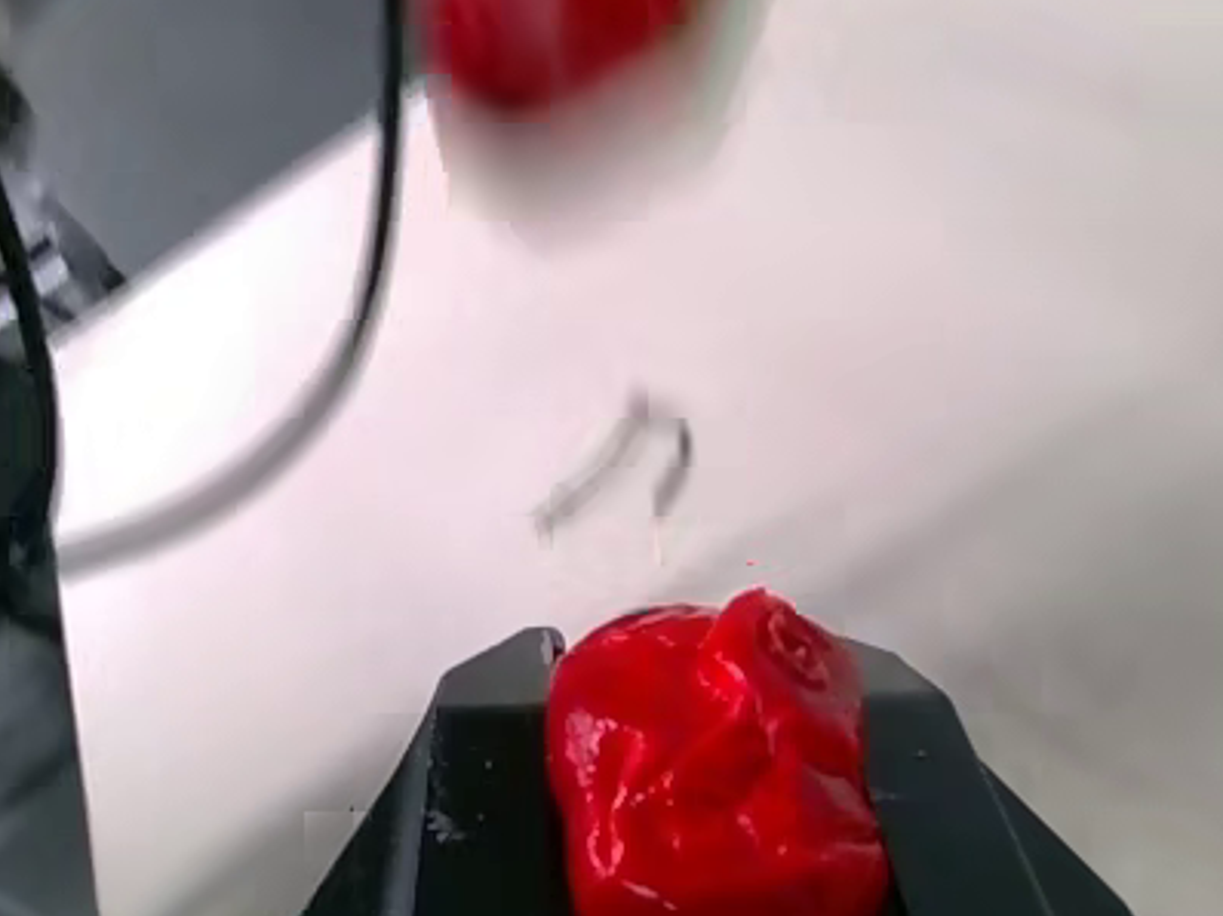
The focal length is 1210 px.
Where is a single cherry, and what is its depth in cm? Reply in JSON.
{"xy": [714, 828], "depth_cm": 6.3}
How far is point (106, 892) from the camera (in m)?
0.34
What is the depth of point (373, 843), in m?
0.07
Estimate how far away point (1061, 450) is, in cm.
28.4
